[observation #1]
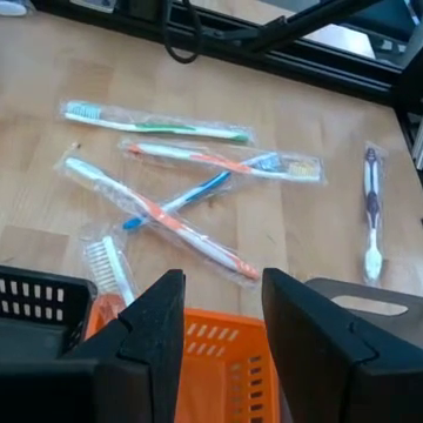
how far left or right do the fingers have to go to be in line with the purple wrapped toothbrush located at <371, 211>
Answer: Right by 6.9 inches
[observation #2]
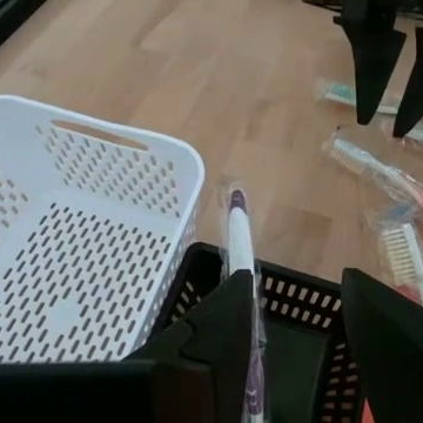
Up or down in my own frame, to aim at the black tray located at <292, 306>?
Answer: Down
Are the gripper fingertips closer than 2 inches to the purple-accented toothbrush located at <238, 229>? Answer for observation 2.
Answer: Nope
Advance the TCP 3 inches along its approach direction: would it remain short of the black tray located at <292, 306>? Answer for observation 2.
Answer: Yep
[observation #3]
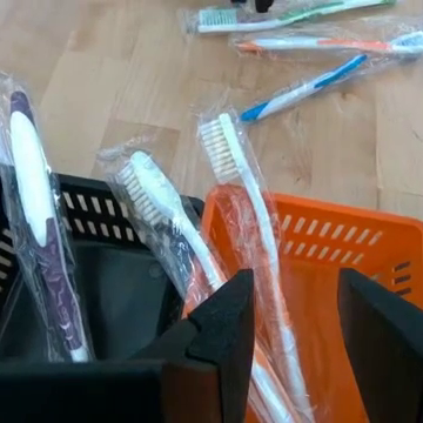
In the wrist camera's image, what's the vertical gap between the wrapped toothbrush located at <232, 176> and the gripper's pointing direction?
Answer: Up by 0.5 inches
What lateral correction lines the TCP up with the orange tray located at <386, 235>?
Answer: Right by 2.2 inches
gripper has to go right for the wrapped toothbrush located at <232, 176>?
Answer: Nope
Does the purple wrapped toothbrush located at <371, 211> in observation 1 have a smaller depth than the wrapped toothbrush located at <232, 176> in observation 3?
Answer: Nope
